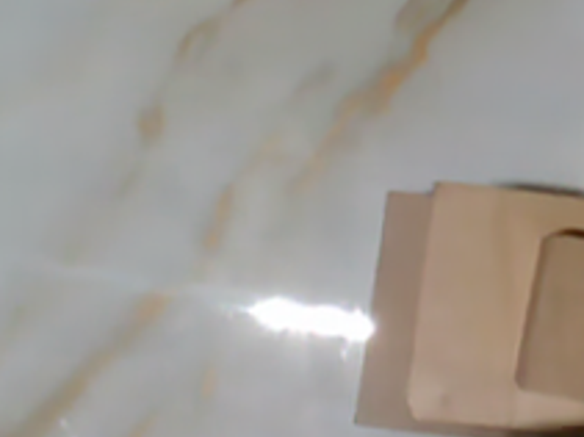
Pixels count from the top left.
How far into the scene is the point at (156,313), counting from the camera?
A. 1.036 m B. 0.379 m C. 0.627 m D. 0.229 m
B
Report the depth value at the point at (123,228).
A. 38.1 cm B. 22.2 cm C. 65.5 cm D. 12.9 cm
A
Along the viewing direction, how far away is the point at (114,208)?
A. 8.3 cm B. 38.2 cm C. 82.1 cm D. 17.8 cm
B
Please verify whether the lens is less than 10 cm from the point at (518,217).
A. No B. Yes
A
